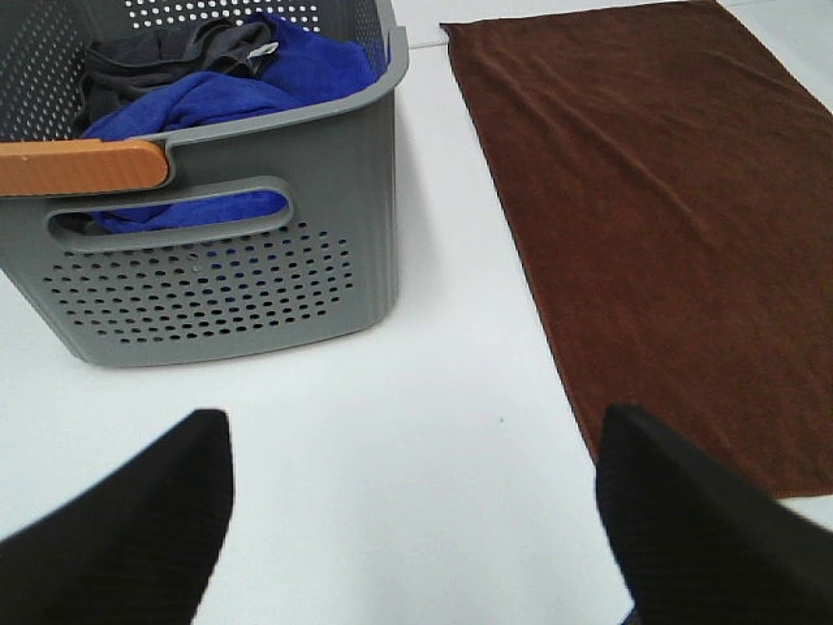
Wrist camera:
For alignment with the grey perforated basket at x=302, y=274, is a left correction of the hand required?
yes

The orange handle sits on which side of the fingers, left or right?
left

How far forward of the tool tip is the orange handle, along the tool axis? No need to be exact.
19 cm

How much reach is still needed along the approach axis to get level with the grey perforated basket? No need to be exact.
26 cm

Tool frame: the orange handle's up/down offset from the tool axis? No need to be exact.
up by 2 cm

